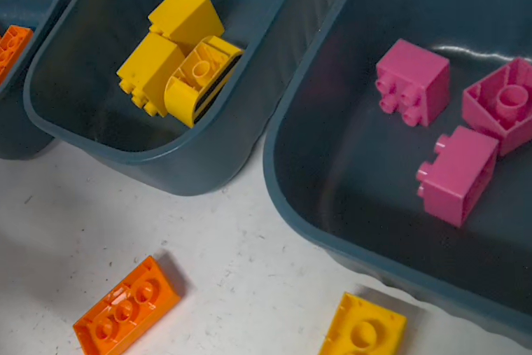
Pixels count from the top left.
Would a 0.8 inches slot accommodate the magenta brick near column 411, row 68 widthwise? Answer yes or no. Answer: no
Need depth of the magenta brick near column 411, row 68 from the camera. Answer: 9.7 inches
